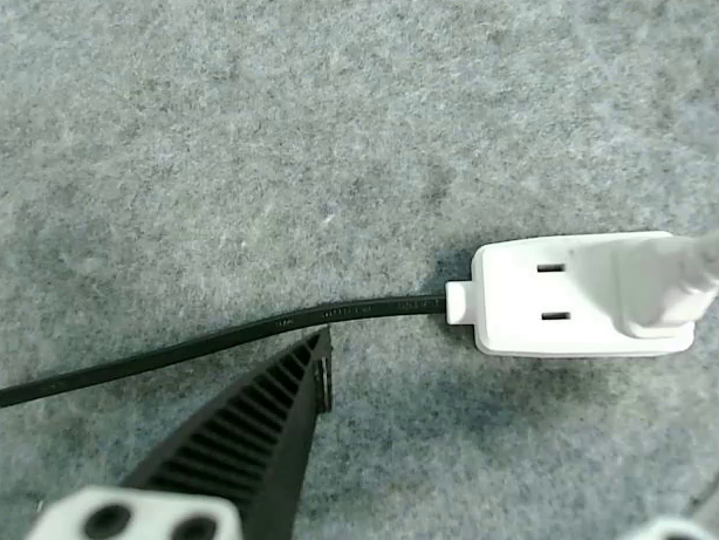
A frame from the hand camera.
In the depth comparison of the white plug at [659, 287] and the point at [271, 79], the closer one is the white plug at [659, 287].
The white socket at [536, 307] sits 5.1 inches from the camera.
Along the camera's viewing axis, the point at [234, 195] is 6.5 inches out.
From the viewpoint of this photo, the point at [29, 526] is 5.9 inches away.
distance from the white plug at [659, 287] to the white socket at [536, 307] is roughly 1.0 inches
